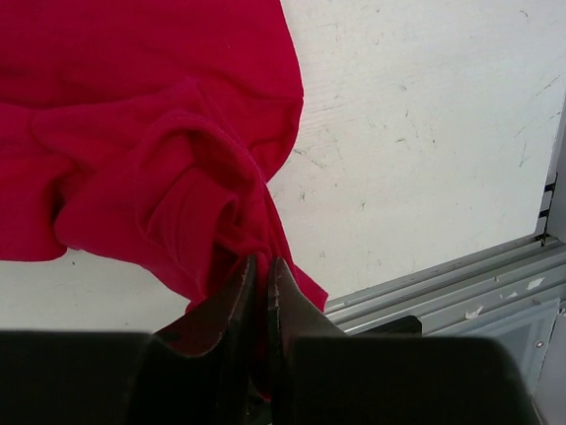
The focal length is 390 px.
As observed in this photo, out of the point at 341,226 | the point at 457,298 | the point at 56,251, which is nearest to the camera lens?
the point at 56,251

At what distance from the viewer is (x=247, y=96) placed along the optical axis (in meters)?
0.218

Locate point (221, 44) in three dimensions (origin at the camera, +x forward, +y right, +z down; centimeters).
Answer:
(20.4, -3.2, -8.8)

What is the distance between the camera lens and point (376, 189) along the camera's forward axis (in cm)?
29.8

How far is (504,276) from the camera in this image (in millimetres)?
397

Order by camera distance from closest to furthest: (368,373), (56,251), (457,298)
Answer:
1. (368,373)
2. (56,251)
3. (457,298)

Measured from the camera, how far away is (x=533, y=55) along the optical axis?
0.286 metres

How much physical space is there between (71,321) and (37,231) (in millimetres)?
101

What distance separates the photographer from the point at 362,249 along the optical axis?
0.320 metres

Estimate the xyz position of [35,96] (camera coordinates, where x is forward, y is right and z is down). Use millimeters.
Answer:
(190, -122, -57)

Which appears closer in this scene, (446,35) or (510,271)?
(446,35)

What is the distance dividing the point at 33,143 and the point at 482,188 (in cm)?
32.7

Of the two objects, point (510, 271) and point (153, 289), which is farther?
point (510, 271)

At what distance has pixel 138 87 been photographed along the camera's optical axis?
19.7cm

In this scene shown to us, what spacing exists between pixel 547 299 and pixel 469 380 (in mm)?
496

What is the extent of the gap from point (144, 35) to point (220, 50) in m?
0.038

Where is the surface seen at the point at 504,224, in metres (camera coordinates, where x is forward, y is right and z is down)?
(0.357, 0.206, 0.011)

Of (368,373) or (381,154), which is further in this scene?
(381,154)

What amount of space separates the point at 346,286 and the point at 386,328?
7.8cm

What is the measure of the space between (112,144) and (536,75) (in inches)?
11.99

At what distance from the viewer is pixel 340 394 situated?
0.114ft

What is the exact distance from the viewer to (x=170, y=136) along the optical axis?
0.626 ft

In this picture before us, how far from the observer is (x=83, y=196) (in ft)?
0.631
